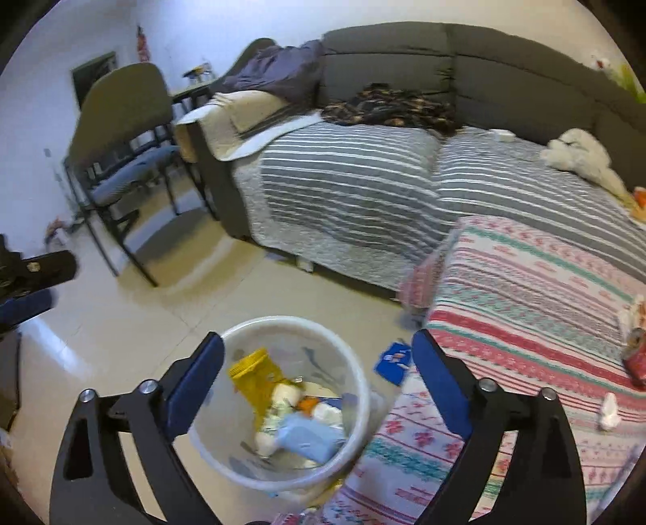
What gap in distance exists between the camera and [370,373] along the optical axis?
19.99 inches

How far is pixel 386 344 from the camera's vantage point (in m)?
0.551

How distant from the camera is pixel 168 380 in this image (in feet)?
0.234

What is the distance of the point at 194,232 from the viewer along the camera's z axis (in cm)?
106.7

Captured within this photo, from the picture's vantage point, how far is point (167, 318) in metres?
0.707

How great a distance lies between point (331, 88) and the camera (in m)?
0.778

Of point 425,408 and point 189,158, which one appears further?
point 189,158

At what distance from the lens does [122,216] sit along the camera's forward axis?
5.059ft

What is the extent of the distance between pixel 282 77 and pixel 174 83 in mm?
1676

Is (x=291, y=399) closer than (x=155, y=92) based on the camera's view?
Yes

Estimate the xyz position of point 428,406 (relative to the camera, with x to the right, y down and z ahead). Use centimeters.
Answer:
(9.3, 11.7, 17.0)

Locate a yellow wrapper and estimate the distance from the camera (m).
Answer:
(259,376), 0.280 m

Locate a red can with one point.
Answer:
(636, 358)

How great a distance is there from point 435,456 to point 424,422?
3.3 centimetres

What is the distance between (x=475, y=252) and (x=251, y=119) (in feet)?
2.372

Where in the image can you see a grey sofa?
(404,53)

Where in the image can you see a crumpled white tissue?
[610, 412]

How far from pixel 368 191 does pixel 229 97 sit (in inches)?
21.58

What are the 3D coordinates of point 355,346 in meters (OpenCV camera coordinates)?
(0.089, 0.186, 0.561)

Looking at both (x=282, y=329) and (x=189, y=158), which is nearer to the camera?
(x=282, y=329)

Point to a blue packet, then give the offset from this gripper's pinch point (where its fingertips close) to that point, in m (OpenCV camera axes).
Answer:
[392,362], offset (0.162, 0.172, 0.374)

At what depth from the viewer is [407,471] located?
13.3cm

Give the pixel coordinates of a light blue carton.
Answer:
[311,438]
